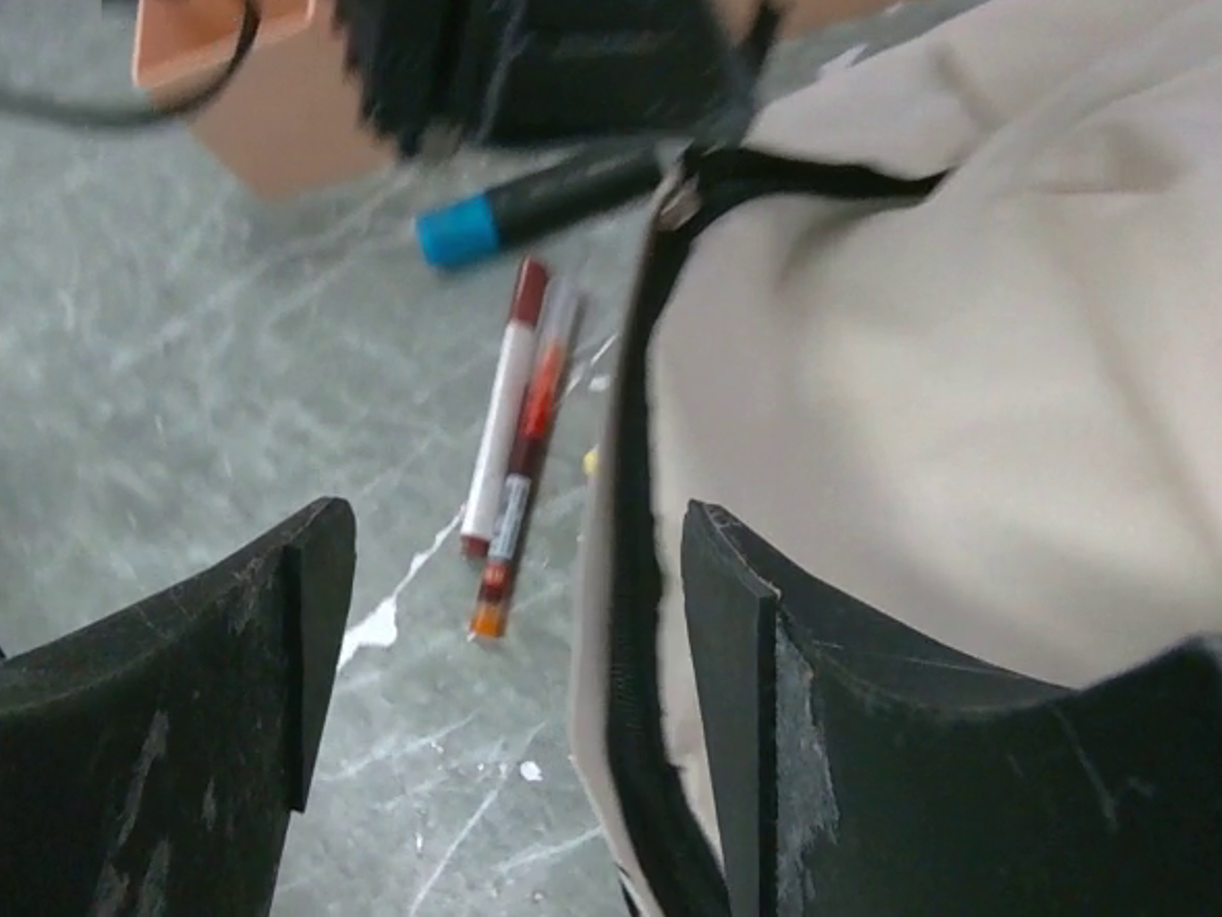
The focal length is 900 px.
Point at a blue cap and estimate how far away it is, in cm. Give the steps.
Position in the image: (459, 231)
Endpoints: (422, 247), (495, 223)
Size in the image = sqrt((495 - 422)**2 + (247 - 223)**2) = 77 px
Real size ~ 3.3 cm
Distance from the camera = focal length * real size / size in the image = 900 * 3.3 / 77 = 38.6 cm
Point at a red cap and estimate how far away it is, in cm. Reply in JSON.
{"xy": [532, 274], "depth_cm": 36.8}
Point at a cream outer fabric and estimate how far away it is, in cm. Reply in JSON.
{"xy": [1038, 393], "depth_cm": 24.6}
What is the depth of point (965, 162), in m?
0.277
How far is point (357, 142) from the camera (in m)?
0.410
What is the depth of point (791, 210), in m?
0.274
